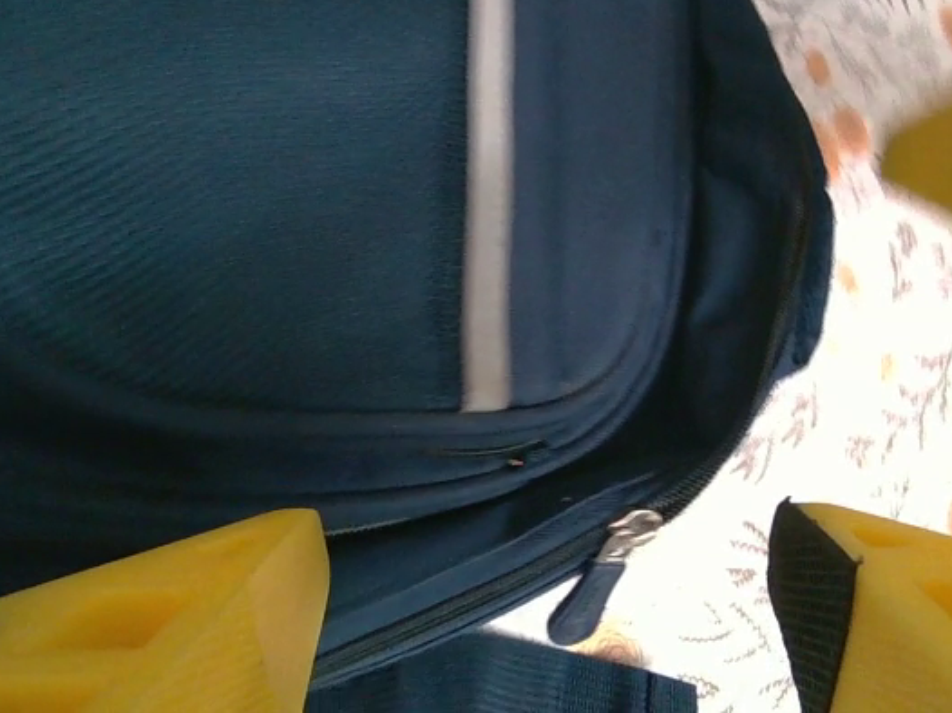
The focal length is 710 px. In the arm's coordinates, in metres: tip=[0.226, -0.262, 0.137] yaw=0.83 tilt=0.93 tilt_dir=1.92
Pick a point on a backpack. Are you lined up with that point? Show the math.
Backpack: pixel (391, 180)
Where the gripper would land if lowered straight down: (380, 536)
Gap right in the picture ≈ -0.008 m
Gap up in the picture ≈ 0.075 m
Picture right, in the arm's axes = (cos(yaw), sin(yaw)) = (cos(0.83), sin(0.83)) = (0.675, 0.738)
Picture up, in the arm's axes = (-sin(yaw), cos(yaw)) = (-0.738, 0.675)
Move = gap right × picture right + gap up × picture up = -0.008 × (0.675, 0.738) + 0.075 × (-0.738, 0.675) = (-0.061, 0.045) m
Goal = tip + move = (0.226, -0.262) + (-0.061, 0.045) = (0.165, -0.217) m
Distance to move = √((-0.061)² + 0.045²) = 0.076 m
Lined up (within 0.02 m)? 0.076 ≥ 0.02, so no
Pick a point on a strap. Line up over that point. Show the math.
Strap: pixel (484, 672)
Where the gripper would land if lowered straight down: (380, 536)
Gap right in the picture ≈ 0.045 m
Gap up in the picture ≈ -0.037 m
Picture right, in the arm's axes = (cos(yaw), sin(yaw)) = (cos(0.83), sin(0.83)) = (0.675, 0.738)
Picture up, in the arm's axes = (-sin(yaw), cos(yaw)) = (-0.738, 0.675)
Move = gap right × picture right + gap up × picture up = 0.045 × (0.675, 0.738) + (-0.037) × (-0.738, 0.675) = (0.058, 0.008) m
Goal = tip + move = (0.226, -0.262) + (0.058, 0.008) = (0.284, -0.254) m
Distance to move = √(0.058² + 0.008²) = 0.059 m
Lined up already (within 0.02 m)? 0.059 ≥ 0.02, so no
